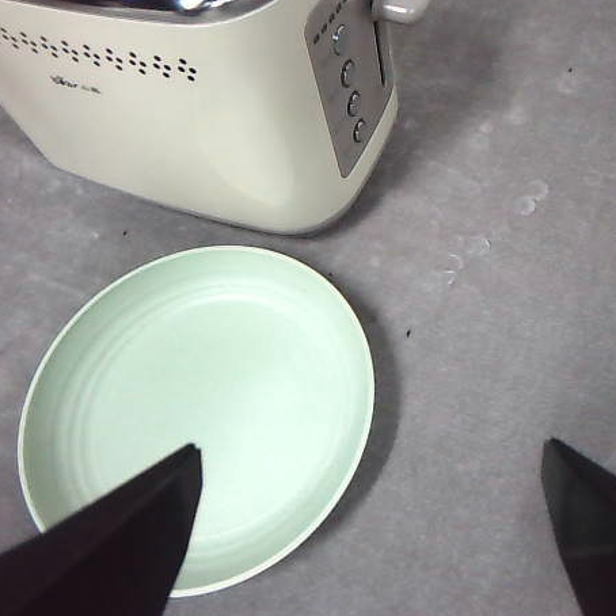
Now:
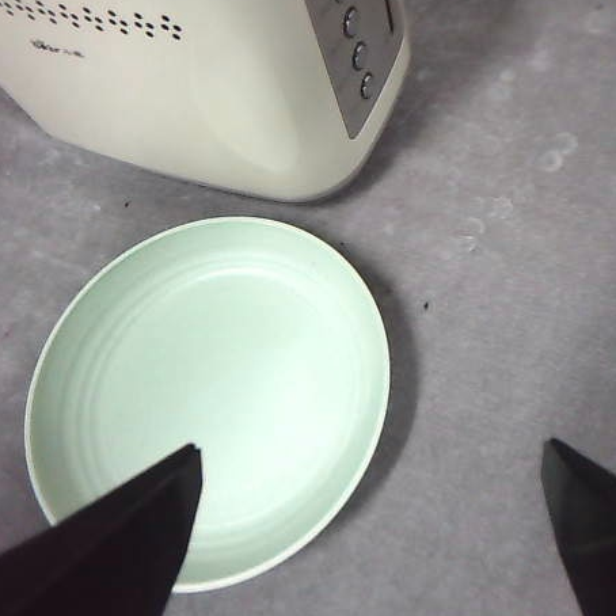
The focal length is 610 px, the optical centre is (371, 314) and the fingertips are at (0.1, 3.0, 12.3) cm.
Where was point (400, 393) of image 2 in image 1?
[383, 413]
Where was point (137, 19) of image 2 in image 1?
[156, 61]
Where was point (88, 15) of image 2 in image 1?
[110, 55]
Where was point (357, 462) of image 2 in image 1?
[341, 475]
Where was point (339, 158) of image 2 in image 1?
[331, 195]
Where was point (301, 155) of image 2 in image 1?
[296, 191]
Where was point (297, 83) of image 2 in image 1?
[298, 125]
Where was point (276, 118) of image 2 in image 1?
[276, 156]
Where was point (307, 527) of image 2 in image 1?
[290, 538]
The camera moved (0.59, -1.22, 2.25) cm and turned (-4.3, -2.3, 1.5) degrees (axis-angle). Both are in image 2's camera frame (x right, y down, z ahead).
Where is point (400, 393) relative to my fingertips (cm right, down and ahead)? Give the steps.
In image 1: (383, 413)
Lens distortion: small
Without the rotation = (383, 413) rotated by (4.3, 2.3, -1.5) degrees = (409, 366)
Disparity in y = 366 - 393 = -27 px
Pixels from centre = 366 - 314 = 52 px
Depth = (focal length * move down - pixels from centre * move ahead) / disparity = (610 * (-1.22) - 52 * 2.25) / (-27) = (-744.2 - 117) / (-27) = -861.2 / (-27) = 31.9 cm
Right of the camera = (x - centre x) * depth / focal length = (400 - 371) * 31.9 / 610 = 1.5 cm
Down from the camera = (y - centre y) * depth / focal length = (393 - 314) * 31.9 / 610 = 4.1 cm
Offset = (right, down, depth) - fingertips = (1.5, 4.1, 31.9) - (0.1, 3.0, 12.3) = (1.4, 1.1, 19.6) cm
Would closing now pinch that exact spot? no
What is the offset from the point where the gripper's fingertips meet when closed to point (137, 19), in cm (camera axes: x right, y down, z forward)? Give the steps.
In image 1: (156, 61)
Lens distortion: small
Without the rotation = (156, 61) rotated by (4.3, 2.3, -1.5) degrees = (169, 15)
Disparity in x = 169 - 137 = 32 px
Pixels from centre = 169 - 371 = -202 px
Depth = (focal length * move right - pixels from centre * move ahead) / disparity = (610 * 0.59 - (-202) * 2.25) / 32 = (359.9 - (-454.5)) / 32 = 814.4 / 32 = 25.4 cm
Right of the camera = (x - centre x) * depth / focal length = (137 - 371) * 25.4 / 610 = -9.7 cm
Down from the camera = (y - centre y) * depth / focal length = (19 - 314) * 25.4 / 610 = -12.3 cm
Offset = (right, down, depth) - fingertips = (-9.7, -12.3, 25.4) - (0.1, 3.0, 12.3) = (-9.8, -15.3, 13.1) cm
Would closing now pinch that exact spot? no
